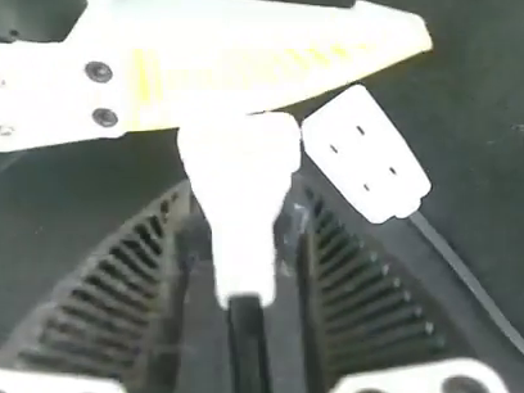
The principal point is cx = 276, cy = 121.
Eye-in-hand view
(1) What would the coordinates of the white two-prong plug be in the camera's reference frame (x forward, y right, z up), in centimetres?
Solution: (11.5, -0.7, -1.1)
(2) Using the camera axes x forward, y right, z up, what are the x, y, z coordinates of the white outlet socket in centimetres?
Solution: (21.7, 3.4, -1.2)
